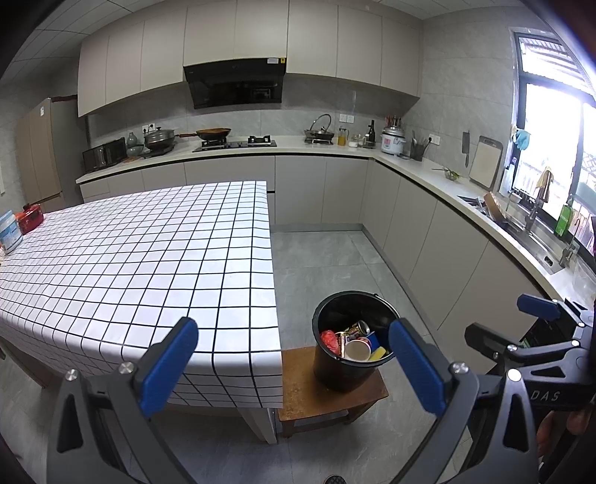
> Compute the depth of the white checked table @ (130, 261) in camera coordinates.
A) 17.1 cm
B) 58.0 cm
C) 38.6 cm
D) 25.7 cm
C
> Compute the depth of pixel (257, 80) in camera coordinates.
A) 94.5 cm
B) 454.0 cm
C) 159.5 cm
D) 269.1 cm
C
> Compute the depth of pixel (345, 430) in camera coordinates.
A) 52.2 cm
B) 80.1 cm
B
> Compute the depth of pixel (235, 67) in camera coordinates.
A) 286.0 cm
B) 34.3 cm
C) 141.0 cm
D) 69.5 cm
C
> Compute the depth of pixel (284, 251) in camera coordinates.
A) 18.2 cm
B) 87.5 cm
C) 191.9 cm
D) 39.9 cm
C
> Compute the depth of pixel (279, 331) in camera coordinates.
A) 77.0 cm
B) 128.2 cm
B
